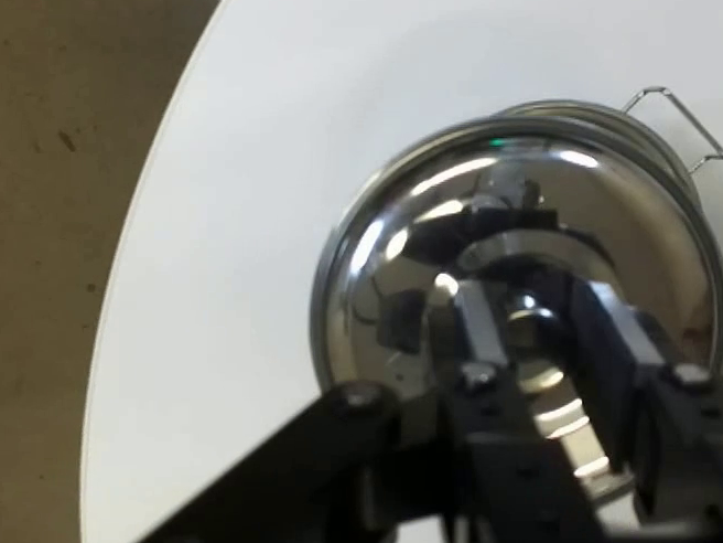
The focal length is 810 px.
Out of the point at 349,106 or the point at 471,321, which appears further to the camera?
the point at 349,106

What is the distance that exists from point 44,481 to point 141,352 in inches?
39.92

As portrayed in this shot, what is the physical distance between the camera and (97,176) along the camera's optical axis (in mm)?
1075

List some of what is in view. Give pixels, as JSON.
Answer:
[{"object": "pot", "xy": [634, 135]}]

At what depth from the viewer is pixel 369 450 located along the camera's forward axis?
109 millimetres

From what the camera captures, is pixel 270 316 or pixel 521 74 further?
pixel 270 316

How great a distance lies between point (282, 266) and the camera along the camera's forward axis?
314mm

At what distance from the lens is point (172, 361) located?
32.9 centimetres

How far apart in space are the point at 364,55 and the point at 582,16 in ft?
0.258

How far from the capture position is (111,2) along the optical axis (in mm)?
1008

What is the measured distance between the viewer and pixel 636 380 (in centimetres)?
13.0

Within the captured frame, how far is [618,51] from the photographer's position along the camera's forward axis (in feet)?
0.932

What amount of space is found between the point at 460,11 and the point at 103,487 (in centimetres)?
24.1

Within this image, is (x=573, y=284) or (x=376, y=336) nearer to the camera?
(x=573, y=284)

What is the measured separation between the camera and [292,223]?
1.014 feet

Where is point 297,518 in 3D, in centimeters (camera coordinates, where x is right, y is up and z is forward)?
(-0.8, -2.9, 9.6)

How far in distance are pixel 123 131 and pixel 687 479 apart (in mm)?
1033

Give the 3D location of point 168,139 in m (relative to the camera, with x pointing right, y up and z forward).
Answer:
(-0.072, 0.049, 0.303)
